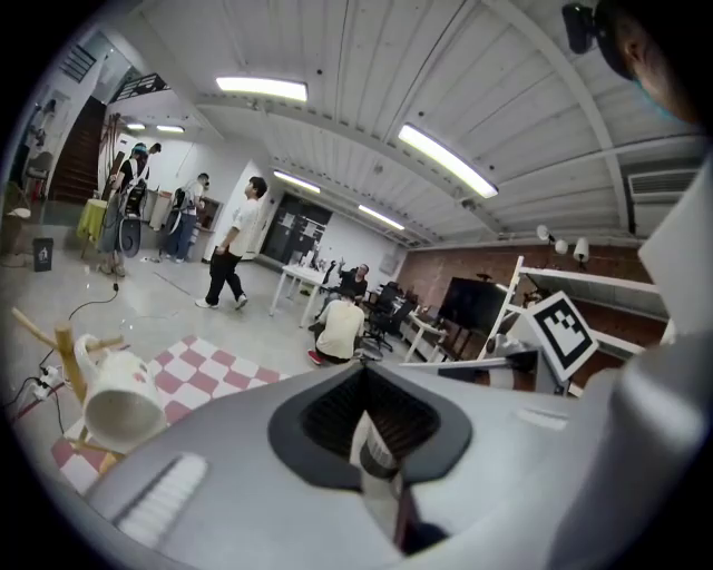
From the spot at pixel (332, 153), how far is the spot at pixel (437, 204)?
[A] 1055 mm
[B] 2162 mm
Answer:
[B] 2162 mm
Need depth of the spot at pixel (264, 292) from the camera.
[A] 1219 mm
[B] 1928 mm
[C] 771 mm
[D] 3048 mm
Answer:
[D] 3048 mm
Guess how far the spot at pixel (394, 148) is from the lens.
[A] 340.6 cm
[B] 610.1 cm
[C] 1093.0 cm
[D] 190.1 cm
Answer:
[D] 190.1 cm
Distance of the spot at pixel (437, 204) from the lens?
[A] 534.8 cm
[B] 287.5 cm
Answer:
[B] 287.5 cm
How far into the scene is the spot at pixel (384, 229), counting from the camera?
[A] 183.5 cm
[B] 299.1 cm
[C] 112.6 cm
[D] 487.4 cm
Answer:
[D] 487.4 cm
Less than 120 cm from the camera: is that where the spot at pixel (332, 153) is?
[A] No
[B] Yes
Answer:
[A] No
